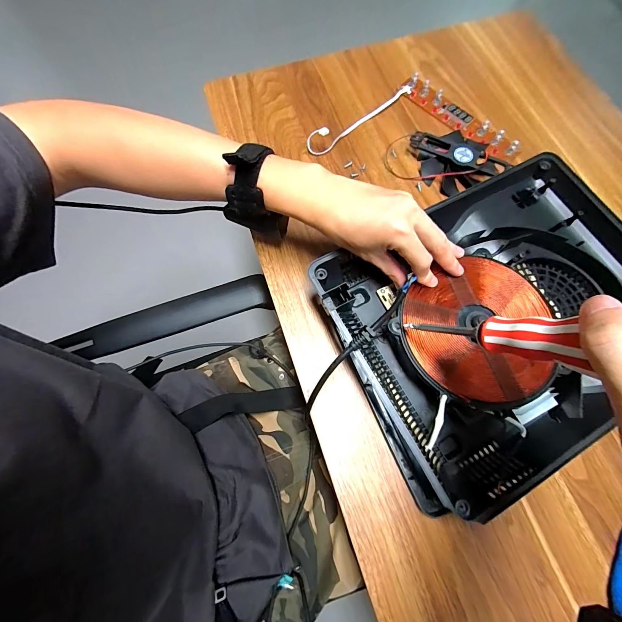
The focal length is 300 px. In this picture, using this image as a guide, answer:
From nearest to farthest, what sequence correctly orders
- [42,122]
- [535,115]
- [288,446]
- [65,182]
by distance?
1. [42,122]
2. [65,182]
3. [288,446]
4. [535,115]

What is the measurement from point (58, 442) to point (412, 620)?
338 mm

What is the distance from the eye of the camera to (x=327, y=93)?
47.3 centimetres

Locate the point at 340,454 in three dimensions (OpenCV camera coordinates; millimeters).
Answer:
(30, 148, 312)

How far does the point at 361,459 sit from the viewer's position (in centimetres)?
31.0

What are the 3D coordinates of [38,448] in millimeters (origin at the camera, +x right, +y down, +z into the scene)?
(-196, 99, 218)

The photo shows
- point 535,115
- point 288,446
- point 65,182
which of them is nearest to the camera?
point 65,182

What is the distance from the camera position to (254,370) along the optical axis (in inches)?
19.53

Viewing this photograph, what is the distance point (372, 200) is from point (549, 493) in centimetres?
34.0

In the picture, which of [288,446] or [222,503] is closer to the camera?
[222,503]

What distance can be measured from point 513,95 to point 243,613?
0.819 meters

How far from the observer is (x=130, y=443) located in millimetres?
306

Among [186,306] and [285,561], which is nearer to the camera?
[285,561]

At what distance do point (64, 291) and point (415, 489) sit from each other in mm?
756

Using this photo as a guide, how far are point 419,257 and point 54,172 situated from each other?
0.326 m

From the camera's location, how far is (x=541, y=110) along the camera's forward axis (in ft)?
1.565

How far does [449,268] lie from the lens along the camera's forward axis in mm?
308

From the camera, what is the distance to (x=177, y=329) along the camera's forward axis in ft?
1.456

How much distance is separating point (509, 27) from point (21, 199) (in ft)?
2.474

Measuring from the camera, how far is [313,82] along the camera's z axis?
1.579ft

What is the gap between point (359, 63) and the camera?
485mm

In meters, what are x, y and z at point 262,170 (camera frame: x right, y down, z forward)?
(-0.044, -0.127, 0.274)

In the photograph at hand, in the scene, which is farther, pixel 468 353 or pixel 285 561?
pixel 285 561
